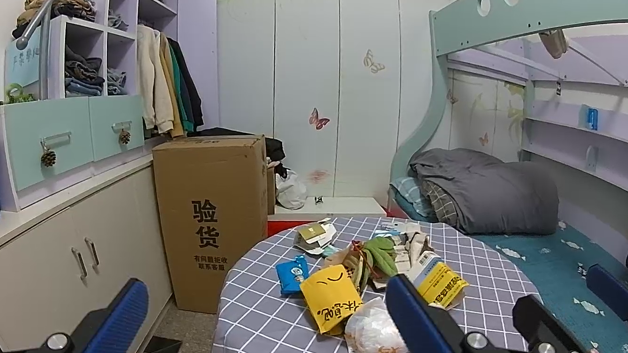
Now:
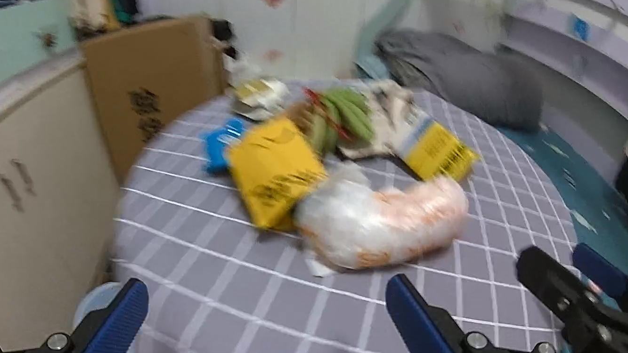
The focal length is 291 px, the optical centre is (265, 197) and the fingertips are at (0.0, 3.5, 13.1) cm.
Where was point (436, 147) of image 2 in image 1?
[438, 280]
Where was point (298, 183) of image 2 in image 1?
[346, 308]
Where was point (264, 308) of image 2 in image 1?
out of view
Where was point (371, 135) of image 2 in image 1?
[394, 272]
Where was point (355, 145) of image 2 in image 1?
[383, 279]
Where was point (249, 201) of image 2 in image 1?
[314, 316]
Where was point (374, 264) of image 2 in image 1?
out of view
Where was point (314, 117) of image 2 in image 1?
[357, 261]
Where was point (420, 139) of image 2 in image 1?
[427, 274]
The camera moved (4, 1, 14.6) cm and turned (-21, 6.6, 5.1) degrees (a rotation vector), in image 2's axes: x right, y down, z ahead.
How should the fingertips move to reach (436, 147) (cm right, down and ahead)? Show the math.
Match in image 1: (438, 280)
Lens distortion: too large to triangulate
Depth by eye ≈ 25.9 cm
Right of the camera ≈ 17.7 cm
Down from the camera ≈ -5.2 cm
Offset = (right, down, depth) − fingertips = (17.7, -5.2, 25.9) − (0.0, 3.5, 13.1) = (17.7, -8.7, 12.8) cm
Between the fingers? no
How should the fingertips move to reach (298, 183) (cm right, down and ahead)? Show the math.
Match in image 1: (346, 308)
Lens distortion: too large to triangulate
Depth by eye ≈ 21.0 cm
Right of the camera = (x − centre x) × depth ÷ focal length = (298 − 265) × 21.0 ÷ 291 = 2.4 cm
Down from the camera = (y − centre y) × depth ÷ focal length = (183 − 197) × 21.0 ÷ 291 = -1.0 cm
Offset = (right, down, depth) − fingertips = (2.4, -1.0, 21.0) − (0.0, 3.5, 13.1) = (2.4, -4.5, 7.9) cm
Between the fingers? no
